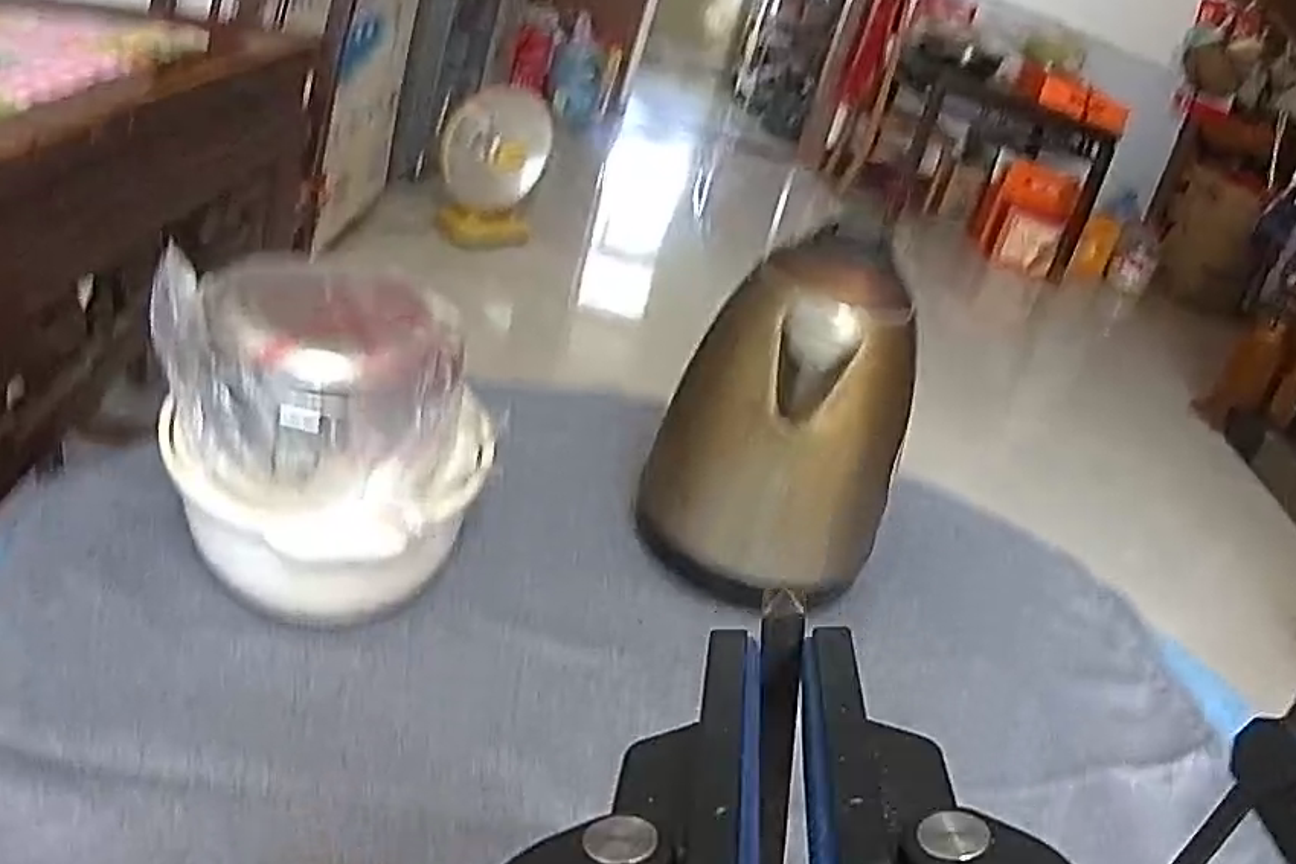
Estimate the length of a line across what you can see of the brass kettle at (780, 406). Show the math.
Real span ≈ 14.1 cm
Opposite edges: (683, 374), (900, 446)
Apparent span = √((900 - 683)² + (446 - 374)²) = 229 px
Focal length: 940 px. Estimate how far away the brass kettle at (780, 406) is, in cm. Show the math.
Distance from the camera = focal length × real span / apparent span = 940 × 14.1 / 229 = 57.9 cm
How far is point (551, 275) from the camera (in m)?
2.468
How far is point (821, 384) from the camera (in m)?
0.533
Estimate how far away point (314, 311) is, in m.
0.411
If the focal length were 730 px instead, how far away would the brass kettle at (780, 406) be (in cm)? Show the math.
Distance from the camera = focal length × real span / apparent span = 730 × 14.1 / 229 = 44.9 cm
